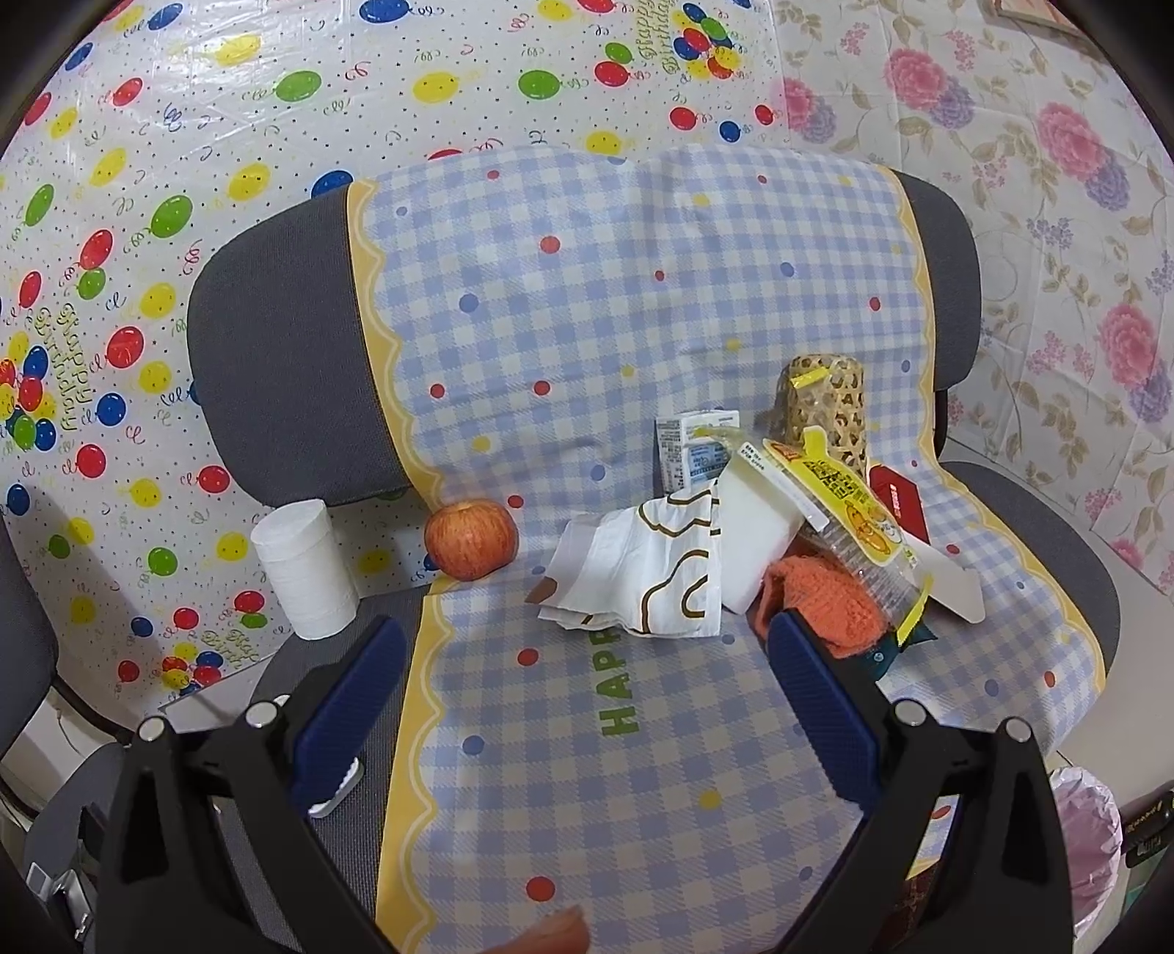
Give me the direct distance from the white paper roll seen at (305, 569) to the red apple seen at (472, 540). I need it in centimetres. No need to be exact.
about 15 cm
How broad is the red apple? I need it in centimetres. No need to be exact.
about 8 cm
